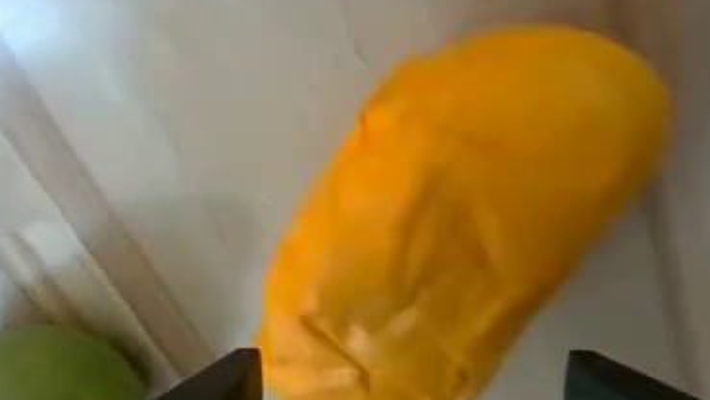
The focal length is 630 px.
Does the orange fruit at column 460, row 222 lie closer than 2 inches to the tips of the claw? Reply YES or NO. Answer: YES
